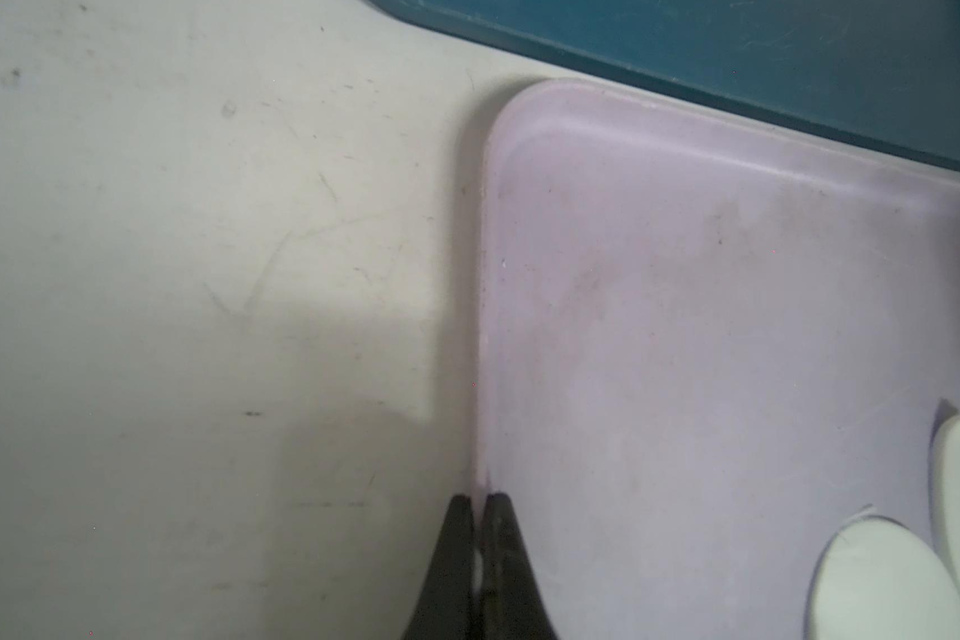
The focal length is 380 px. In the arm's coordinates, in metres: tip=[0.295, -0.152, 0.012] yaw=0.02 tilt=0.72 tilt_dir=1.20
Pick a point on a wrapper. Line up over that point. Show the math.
Wrapper: at (884, 585)
Going straight down, the gripper lands at: (471, 507)
Gap right in the picture ≈ 0.141 m
Gap up in the picture ≈ -0.035 m
Picture right, in the arm's axes = (cos(yaw), sin(yaw)) = (cos(0.02), sin(0.02)) = (1.000, 0.020)
Picture up, in the arm's axes = (-sin(yaw), cos(yaw)) = (-0.020, 1.000)
Move = gap right × picture right + gap up × picture up = 0.141 × (1.000, 0.020) + (-0.035) × (-0.020, 1.000) = (0.142, -0.032) m
Target = tip + move = (0.295, -0.152) + (0.142, -0.032) = (0.437, -0.184) m
Distance to move = √(0.142² + (-0.032)²) = 0.146 m
Already lined up (within 0.02 m)? 0.146 ≥ 0.02, so no
